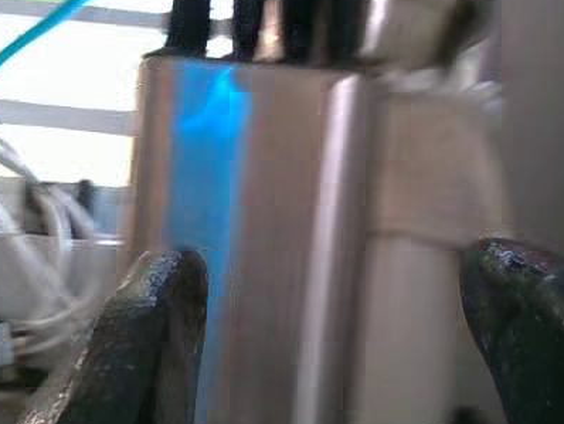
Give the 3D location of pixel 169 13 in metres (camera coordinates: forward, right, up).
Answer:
(0.254, -0.050, 0.089)

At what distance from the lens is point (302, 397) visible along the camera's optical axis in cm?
22.4

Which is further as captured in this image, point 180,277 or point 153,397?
point 180,277

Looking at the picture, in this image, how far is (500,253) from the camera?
0.299ft

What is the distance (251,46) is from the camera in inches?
11.56

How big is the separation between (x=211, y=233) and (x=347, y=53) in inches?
3.94

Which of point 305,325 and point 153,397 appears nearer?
point 153,397

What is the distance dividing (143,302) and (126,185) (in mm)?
182

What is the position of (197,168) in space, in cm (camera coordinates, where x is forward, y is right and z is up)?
(23.0, -3.4, 1.8)

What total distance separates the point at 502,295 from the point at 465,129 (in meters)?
0.336

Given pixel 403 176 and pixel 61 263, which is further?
pixel 61 263

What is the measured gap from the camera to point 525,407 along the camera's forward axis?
80 millimetres

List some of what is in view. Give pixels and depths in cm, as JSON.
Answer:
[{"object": "tall steel knife holder", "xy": [248, 312], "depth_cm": 22.4}]

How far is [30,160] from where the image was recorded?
555mm

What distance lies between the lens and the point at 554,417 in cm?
7.2

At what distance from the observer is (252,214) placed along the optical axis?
0.736 feet

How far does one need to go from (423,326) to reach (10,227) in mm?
412

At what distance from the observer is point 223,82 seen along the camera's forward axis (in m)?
0.230
